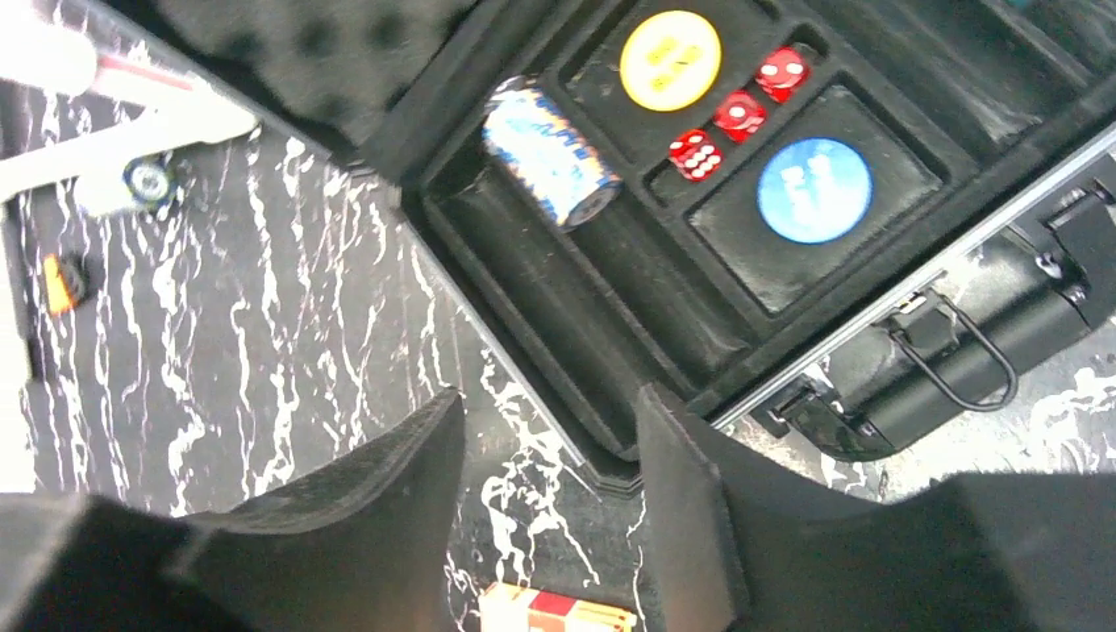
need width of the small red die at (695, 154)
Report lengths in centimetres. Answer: Probably around 2.0 cm.
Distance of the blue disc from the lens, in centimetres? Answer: 26.4 cm, roughly.
